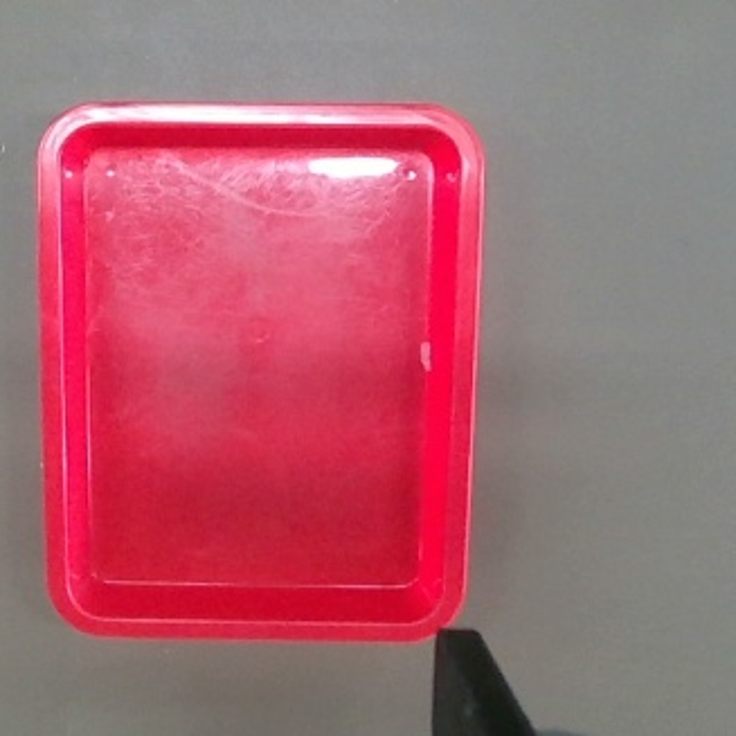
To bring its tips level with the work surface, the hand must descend 397 millimeters.
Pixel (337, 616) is 19 millimeters above the work surface.
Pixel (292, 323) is 0 millimeters above the work surface.
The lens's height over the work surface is 552 millimeters.
